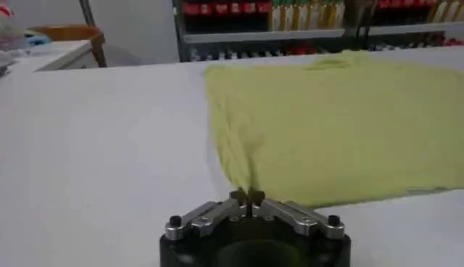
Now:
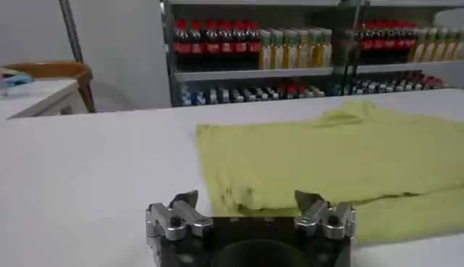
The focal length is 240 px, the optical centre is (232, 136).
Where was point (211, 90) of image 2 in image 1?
[220, 53]
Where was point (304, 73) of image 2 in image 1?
[315, 35]
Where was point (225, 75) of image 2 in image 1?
[233, 37]
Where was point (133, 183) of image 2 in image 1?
[143, 120]
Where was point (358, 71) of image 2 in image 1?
[370, 33]
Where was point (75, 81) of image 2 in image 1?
[88, 42]
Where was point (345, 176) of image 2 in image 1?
[326, 116]
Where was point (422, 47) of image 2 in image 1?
[444, 5]
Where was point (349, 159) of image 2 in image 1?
[334, 105]
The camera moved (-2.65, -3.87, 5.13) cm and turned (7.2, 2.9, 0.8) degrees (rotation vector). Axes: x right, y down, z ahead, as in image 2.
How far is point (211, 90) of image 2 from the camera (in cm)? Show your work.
In image 1: (220, 53)
Lens distortion: small
With the camera's turn undone = (220, 53) rotated by (-7.2, -2.9, -0.8) degrees = (207, 86)
Shift in x = 207 - 211 = -4 px, too small to triangulate
Estimated depth ≈ 140.1 cm
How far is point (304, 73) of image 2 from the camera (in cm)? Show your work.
In image 1: (315, 35)
Lens distortion: small
With the camera's turn undone = (315, 35) rotated by (-7.2, -2.9, -0.8) degrees = (297, 69)
Shift in x = 297 - 304 = -7 px, too small to triangulate
Estimated depth ≈ 133.1 cm
